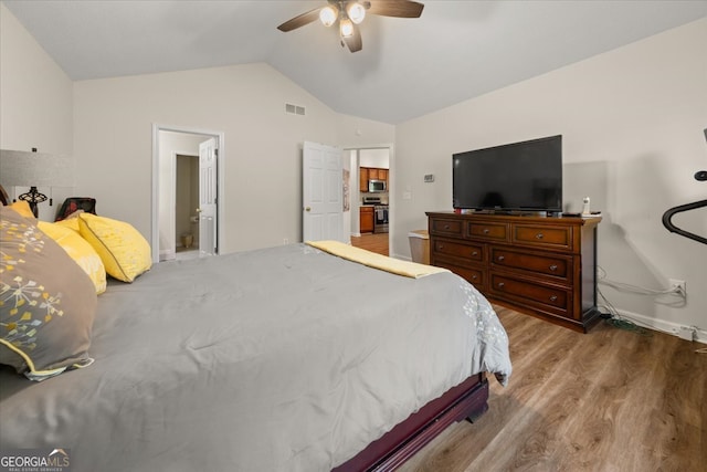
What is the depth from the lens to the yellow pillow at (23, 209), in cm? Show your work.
Edges: (11, 202), (35, 218)
Real size across the line of sight ≈ 13.9 cm
Size in the image = √((35 - 11)² + (218 - 202)²) = 29 px
Focal length ≈ 300 px
Distance from the camera = focal length · real size / size in the image = 300 · 13.9 / 29 = 143.8 cm
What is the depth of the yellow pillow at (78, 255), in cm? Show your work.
Edges: (41, 221), (104, 292)
Real size across the line of sight ≈ 39.3 cm
Size in the image = √((104 - 41)² + (292 - 221)²) = 95 px
Distance from the camera = focal length · real size / size in the image = 300 · 39.3 / 95 = 124.1 cm
